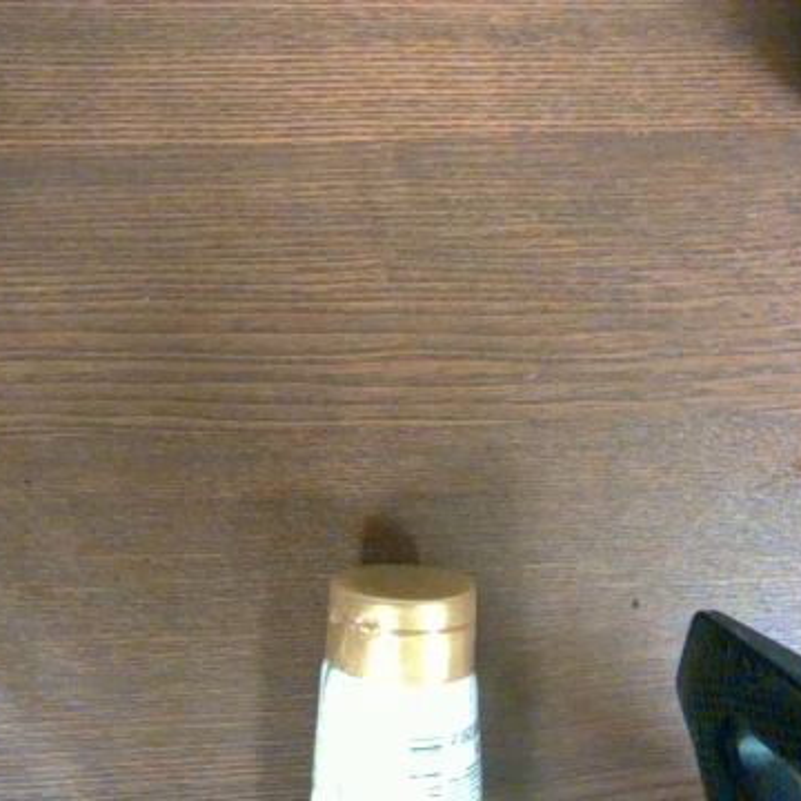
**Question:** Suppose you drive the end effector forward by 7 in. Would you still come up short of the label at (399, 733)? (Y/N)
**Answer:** N

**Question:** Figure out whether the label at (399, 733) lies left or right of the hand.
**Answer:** right

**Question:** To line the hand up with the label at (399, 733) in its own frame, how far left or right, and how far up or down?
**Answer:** right: 0.8 in, down: 4.4 in

